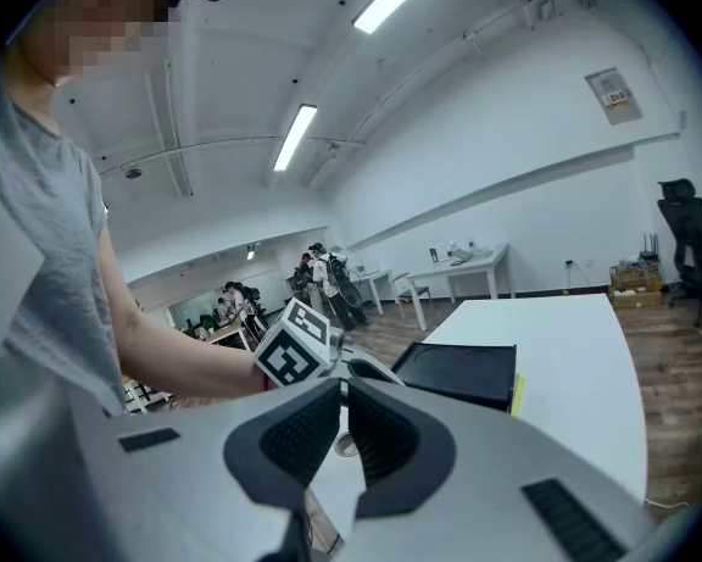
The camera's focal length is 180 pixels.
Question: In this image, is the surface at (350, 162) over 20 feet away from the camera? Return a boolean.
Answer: False

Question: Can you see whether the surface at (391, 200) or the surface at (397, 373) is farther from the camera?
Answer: The surface at (391, 200)

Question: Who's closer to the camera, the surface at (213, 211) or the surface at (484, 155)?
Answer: The surface at (484, 155)

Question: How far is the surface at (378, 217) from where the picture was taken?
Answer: About 10.5 feet

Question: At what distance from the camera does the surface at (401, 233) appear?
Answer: About 9.9 feet

